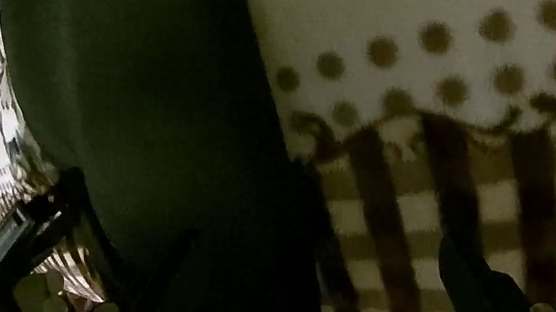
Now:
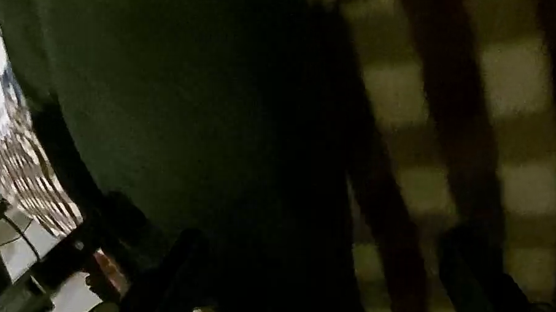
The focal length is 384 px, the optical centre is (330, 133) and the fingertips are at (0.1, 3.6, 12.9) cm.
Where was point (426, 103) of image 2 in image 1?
[366, 222]
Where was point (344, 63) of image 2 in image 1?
[315, 195]
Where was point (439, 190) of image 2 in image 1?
[373, 275]
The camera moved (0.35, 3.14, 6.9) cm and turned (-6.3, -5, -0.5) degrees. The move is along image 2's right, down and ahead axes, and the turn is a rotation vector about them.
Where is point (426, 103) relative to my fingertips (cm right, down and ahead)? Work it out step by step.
In image 1: (366, 222)
Lens distortion: small
With the camera's turn undone = (366, 222) rotated by (6.3, 5, 0.5) degrees = (399, 180)
Parallax in y = 180 − 103 = 77 px
Pixels from centre = 180 − 133 = 47 px
Depth = (focal length × move down − pixels from centre × move ahead) ÷ parallax = (384 × 3.14 − 47 × 6.9) ÷ 77 = (1205.76 − 324.3) ÷ 77 = 881.46 ÷ 77 = 11.4 cm
Right of the camera = (x − centre x) × depth ÷ focal length = (426 − 330) × 11.4 ÷ 384 = 2.9 cm
Down from the camera = (y − centre y) × depth ÷ focal length = (103 − 133) × 11.4 ÷ 384 = -0.9 cm
Offset = (right, down, depth) − fingertips = (2.9, -0.9, 11.4) − (0.1, 3.6, 12.9) = (2.8, -4.5, -1.5) cm
Between the fingers? no
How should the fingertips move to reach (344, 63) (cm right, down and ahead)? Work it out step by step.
In image 1: (315, 195)
Lens distortion: small
With the camera's turn undone = (315, 195) rotated by (6.3, 5, 0.5) degrees = (348, 152)
Parallax in y = 152 − 63 = 89 px
Pixels from centre = 152 − 133 = 19 px
Depth = (focal length × move down − pixels from centre × move ahead) ÷ parallax = (384 × 3.14 − 19 × 6.9) ÷ 89 = (1205.76 − 131.1) ÷ 89 = 1074.66 ÷ 89 = 12.1 cm
Right of the camera = (x − centre x) × depth ÷ focal length = (344 − 330) × 12.1 ÷ 384 = 0.4 cm
Down from the camera = (y − centre y) × depth ÷ focal length = (63 − 133) × 12.1 ÷ 384 = -2.2 cm
Offset = (right, down, depth) − fingertips = (0.4, -2.2, 12.1) − (0.1, 3.6, 12.9) = (0.3, -5.8, -0.8) cm
Between the fingers? no
